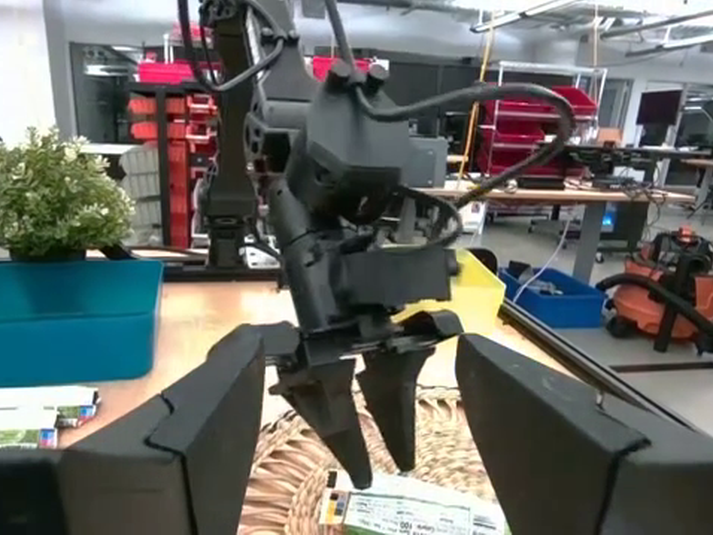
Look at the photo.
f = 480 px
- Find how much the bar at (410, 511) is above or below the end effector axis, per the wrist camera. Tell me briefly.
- Looks like 7 inches down.
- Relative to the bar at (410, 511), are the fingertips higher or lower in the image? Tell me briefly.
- The fingertips are higher in the image.
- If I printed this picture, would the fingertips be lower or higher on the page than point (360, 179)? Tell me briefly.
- The fingertips are lower in the picture.
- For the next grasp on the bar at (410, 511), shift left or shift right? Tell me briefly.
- Right.
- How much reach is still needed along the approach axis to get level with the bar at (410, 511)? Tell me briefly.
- Looks like 4 inches.
